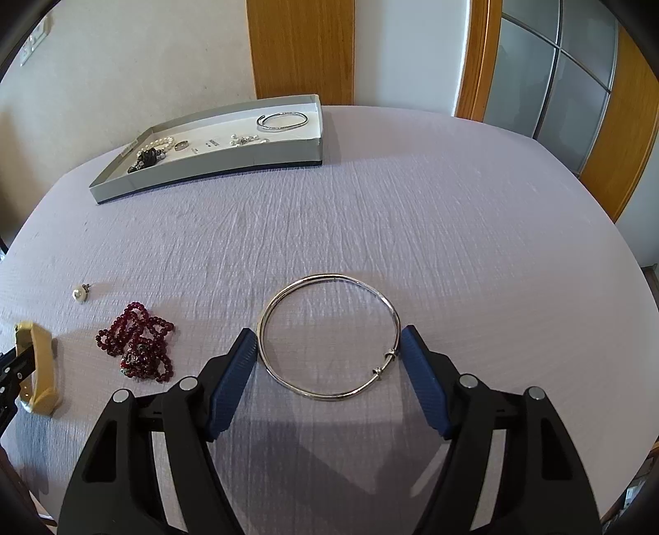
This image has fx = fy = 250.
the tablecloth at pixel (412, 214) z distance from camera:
18.3 centimeters.
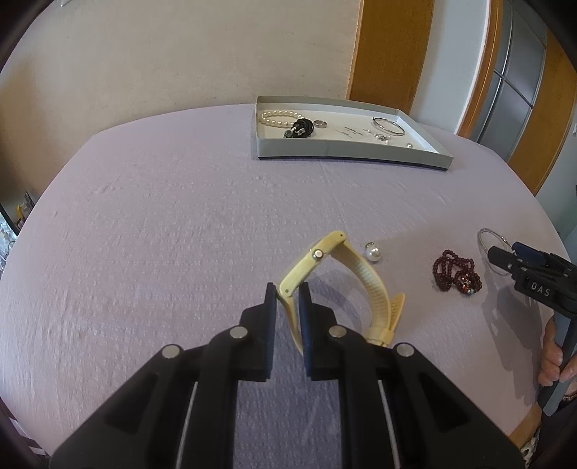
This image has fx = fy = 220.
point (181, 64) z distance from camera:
30.4 centimeters.
